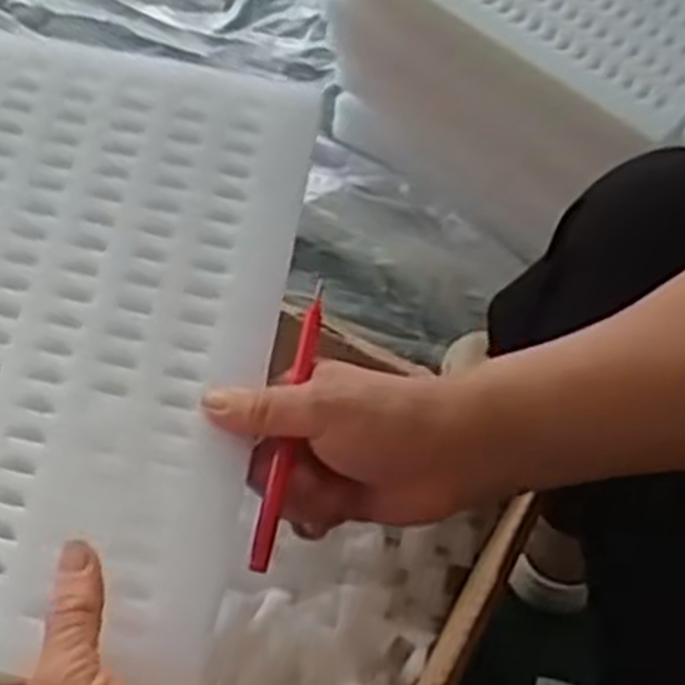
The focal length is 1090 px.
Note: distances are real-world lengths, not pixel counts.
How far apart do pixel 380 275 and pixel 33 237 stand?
0.53m

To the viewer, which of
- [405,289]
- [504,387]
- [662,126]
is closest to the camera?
[504,387]

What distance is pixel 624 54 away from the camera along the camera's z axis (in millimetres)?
865

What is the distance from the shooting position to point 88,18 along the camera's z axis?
124.5 centimetres

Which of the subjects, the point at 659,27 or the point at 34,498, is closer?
the point at 34,498

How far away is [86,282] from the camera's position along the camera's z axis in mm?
524

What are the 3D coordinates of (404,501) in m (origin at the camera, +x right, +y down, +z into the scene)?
(0.027, 0.070, 0.484)

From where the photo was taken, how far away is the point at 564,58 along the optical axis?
2.846ft

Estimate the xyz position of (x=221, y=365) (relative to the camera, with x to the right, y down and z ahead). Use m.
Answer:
(-0.057, 0.011, 0.512)

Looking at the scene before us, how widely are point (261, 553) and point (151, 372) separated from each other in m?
0.10

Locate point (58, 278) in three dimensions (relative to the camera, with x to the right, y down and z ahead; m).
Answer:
(-0.138, -0.031, 0.524)

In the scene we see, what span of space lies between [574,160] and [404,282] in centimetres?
20.6

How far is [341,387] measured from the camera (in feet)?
1.54

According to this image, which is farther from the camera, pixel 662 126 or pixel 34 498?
pixel 662 126

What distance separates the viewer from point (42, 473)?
1.551 feet

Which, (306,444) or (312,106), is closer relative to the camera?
(306,444)

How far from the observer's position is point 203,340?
516 mm

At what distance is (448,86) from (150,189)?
0.47 meters

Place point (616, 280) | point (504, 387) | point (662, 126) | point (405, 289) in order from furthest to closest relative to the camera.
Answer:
point (405, 289) > point (662, 126) > point (616, 280) > point (504, 387)

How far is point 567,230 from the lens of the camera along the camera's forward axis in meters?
0.57

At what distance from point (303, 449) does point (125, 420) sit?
0.08 m

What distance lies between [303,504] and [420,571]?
227 millimetres

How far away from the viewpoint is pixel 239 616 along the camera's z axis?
0.63m
